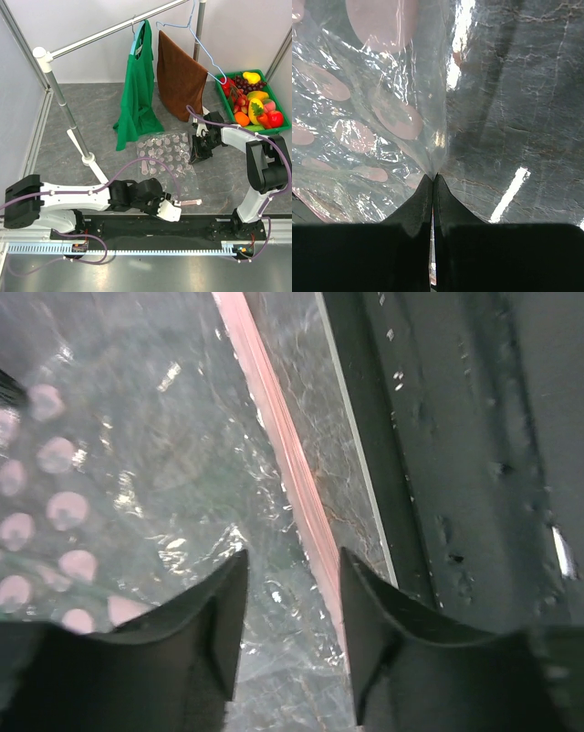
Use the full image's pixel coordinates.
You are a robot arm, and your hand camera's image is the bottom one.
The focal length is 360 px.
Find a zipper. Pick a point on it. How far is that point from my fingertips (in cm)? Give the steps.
Where the fingertips would meet: pixel (293, 559), depth ≈ 14.9 cm
Zipper: pixel (283, 448), depth ≈ 20.6 cm
Forward = object depth − fingertip depth = 20.6 − 14.9 = 5.7 cm
Right of the fingertips ≈ -0.6 cm
Down from the fingertips ≈ -5.6 cm
Distance = √(forward² + right² + down²) = √(5.7² + (-0.6)² + (-5.6)²) = 8.0 cm
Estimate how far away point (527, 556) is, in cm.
17.5
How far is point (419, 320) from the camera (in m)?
0.169
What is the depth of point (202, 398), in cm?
21.7
